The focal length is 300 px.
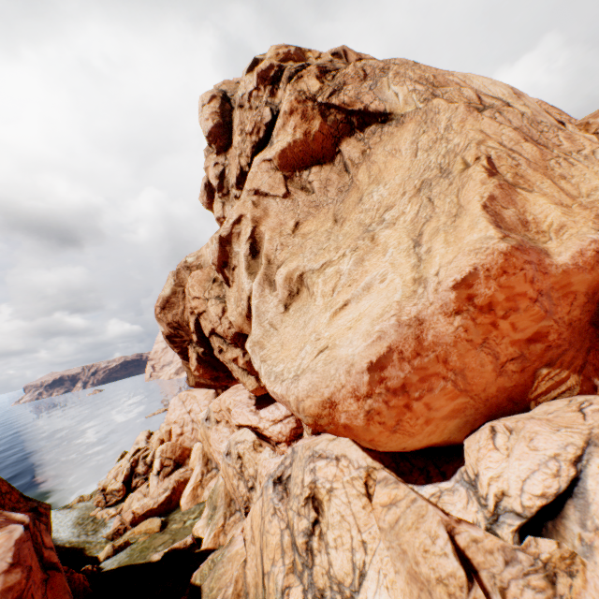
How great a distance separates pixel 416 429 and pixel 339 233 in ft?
24.3

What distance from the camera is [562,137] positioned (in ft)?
42.1

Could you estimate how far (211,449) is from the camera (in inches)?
1122

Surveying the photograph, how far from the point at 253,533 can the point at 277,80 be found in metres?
22.8

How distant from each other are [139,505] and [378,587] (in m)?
36.3

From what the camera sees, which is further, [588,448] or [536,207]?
[536,207]

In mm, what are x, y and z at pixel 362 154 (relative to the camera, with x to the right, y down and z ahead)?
(3149, -7208, 14930)

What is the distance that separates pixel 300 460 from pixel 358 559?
11.3 ft

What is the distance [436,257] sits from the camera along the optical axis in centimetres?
838

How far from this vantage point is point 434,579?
658 centimetres

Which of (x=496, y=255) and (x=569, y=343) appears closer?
(x=496, y=255)

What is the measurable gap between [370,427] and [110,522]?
39813 mm

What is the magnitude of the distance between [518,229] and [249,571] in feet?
51.9

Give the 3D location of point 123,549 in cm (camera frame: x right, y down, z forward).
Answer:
(-1576, 2236, 2675)

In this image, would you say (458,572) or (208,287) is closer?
(458,572)

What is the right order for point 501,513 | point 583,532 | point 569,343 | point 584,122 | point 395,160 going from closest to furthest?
point 583,532, point 501,513, point 569,343, point 395,160, point 584,122

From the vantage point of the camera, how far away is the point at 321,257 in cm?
1123

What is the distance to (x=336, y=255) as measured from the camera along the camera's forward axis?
10852 millimetres

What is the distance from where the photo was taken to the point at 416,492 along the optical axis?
28.3 feet

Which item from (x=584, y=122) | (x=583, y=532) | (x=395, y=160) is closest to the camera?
(x=583, y=532)

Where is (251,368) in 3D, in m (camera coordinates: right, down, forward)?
(-2.58, 3.68, 16.02)

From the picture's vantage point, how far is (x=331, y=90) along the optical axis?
52.0 feet

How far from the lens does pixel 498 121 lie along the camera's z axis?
12.5 metres
